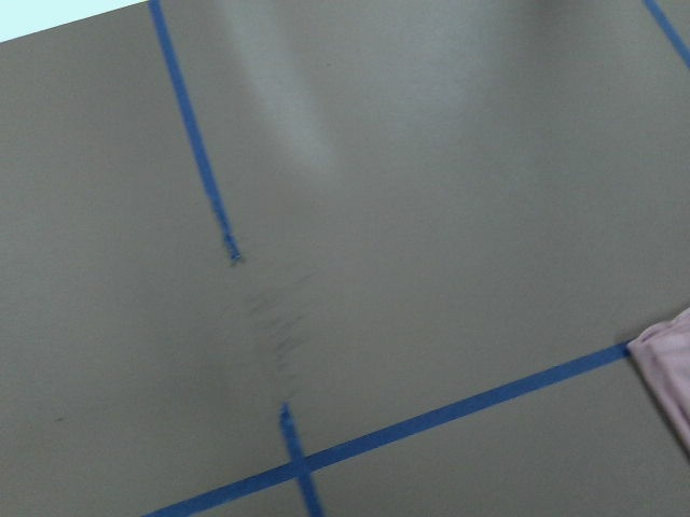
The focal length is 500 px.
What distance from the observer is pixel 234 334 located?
0.348m

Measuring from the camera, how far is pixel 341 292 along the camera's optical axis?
354 mm

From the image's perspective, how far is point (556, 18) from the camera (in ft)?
1.362

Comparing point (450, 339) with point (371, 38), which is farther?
point (371, 38)

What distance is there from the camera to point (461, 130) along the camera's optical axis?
0.388 metres

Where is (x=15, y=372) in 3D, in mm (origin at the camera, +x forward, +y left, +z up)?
(346, 228, -77)

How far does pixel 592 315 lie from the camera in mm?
343

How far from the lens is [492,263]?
1.170ft

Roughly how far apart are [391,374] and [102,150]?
0.921 feet

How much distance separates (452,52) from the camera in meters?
0.409

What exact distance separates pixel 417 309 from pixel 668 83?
0.897 ft

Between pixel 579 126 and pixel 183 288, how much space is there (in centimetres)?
32.1

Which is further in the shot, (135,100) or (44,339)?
(135,100)

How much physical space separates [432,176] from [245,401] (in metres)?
0.211

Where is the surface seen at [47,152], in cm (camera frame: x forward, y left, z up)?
(39.4, 23.4, 8.6)

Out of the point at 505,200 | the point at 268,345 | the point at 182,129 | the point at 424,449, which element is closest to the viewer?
the point at 424,449

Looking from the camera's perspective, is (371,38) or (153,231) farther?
(371,38)

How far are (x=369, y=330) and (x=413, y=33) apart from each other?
0.819ft

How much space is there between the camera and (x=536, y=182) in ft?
1.226

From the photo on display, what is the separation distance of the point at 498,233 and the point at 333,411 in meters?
0.172

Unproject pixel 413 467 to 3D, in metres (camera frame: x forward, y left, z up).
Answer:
(0.319, -0.043, -0.132)

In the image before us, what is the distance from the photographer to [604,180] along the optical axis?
372 millimetres

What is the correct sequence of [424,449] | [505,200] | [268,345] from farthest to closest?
[505,200] > [268,345] > [424,449]
